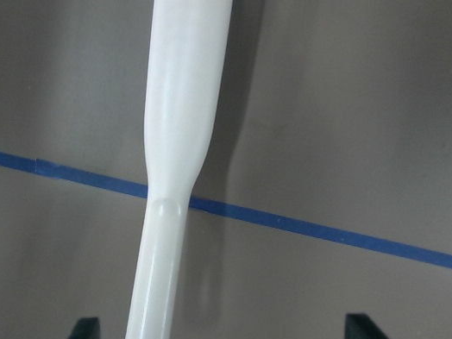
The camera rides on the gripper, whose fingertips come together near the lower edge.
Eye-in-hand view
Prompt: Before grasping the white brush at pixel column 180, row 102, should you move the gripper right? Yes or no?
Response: no

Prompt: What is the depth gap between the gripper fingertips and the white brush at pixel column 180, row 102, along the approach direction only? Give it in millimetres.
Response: That'd be 56 mm.

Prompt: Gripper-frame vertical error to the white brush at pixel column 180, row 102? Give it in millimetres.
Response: Shift 94 mm up.

